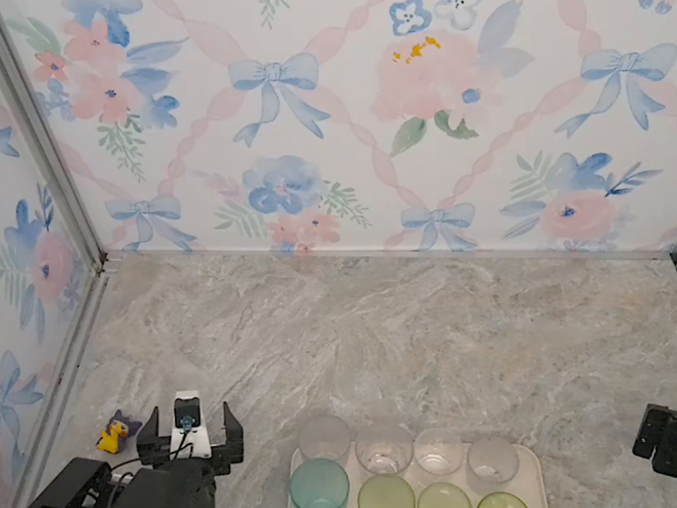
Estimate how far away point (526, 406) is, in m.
1.031
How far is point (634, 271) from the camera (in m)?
1.231
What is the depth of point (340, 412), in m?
1.019
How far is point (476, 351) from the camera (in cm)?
109.9
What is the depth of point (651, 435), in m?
0.694
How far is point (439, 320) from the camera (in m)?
1.151
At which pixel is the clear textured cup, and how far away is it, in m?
(326, 437), 0.885 m
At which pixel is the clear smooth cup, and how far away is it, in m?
(388, 449), 0.895 m
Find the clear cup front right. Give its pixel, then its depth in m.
(535, 412), 1.021 m
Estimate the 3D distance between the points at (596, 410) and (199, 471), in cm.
66.1
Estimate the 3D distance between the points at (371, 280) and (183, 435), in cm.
56.9
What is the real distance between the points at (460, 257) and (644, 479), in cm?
54.1
